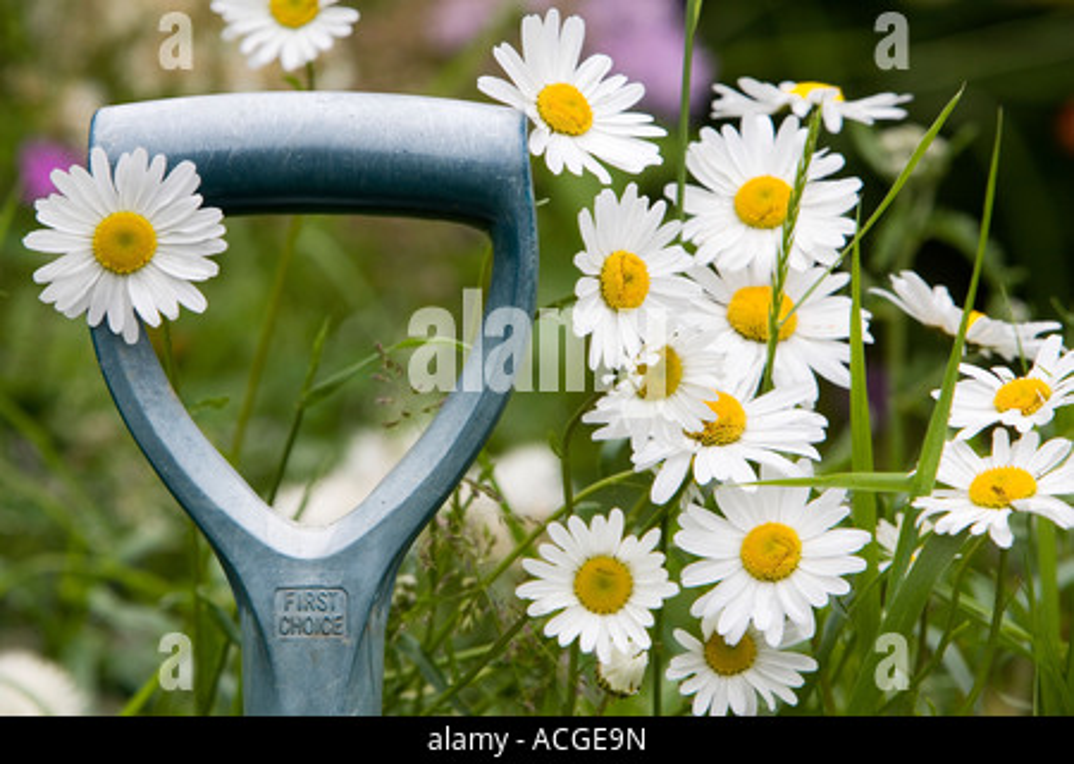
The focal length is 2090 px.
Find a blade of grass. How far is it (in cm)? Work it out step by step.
Pixel: (927, 478)
Endpoints: (869, 712), (998, 115)
Span in the image = sqrt((998 - 869)^2 + (712 - 115)^2) = 611 px
Actual span: about 16.1 cm
Depth = focal length * actual span / span in the image = 2090 * 16.1 / 611 = 55.1 cm
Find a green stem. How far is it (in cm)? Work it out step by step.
Pixel: (788, 247)
Endpoints: (762, 390), (815, 108)
Span in the image = sqrt((815 - 762)^2 + (390 - 108)^2) = 287 px
Actual span: about 7.4 cm
Depth = focal length * actual span / span in the image = 2090 * 7.4 / 287 = 53.9 cm
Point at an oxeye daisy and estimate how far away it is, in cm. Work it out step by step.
Pixel: (127, 242)
Endpoints: (34, 273), (220, 220)
Span in the image = sqrt((220 - 34)^2 + (273 - 220)^2) = 193 px
Actual span: about 4.9 cm
Depth = focal length * actual span / span in the image = 2090 * 4.9 / 193 = 53.1 cm
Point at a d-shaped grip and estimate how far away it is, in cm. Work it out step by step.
Pixel: (426, 476)
Endpoints: (292, 710), (349, 94)
Span in the image = sqrt((349 - 292)^2 + (710 - 94)^2) = 619 px
Actual span: about 16.2 cm
Depth = focal length * actual span / span in the image = 2090 * 16.2 / 619 = 54.7 cm
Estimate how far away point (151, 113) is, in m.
0.554
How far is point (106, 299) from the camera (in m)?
0.531
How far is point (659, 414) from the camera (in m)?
0.535
